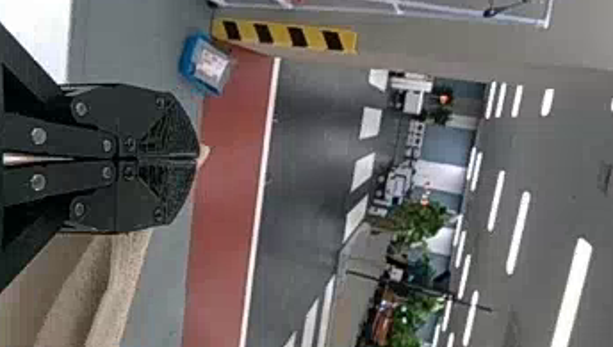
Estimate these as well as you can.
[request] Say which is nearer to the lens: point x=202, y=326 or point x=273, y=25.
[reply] point x=273, y=25
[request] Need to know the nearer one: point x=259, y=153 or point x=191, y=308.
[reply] point x=191, y=308
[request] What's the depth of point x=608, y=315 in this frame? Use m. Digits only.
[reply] 2.74
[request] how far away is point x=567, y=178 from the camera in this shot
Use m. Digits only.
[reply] 4.07
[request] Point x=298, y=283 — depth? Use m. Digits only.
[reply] 4.63
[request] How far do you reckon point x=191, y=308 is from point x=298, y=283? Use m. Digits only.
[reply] 2.27
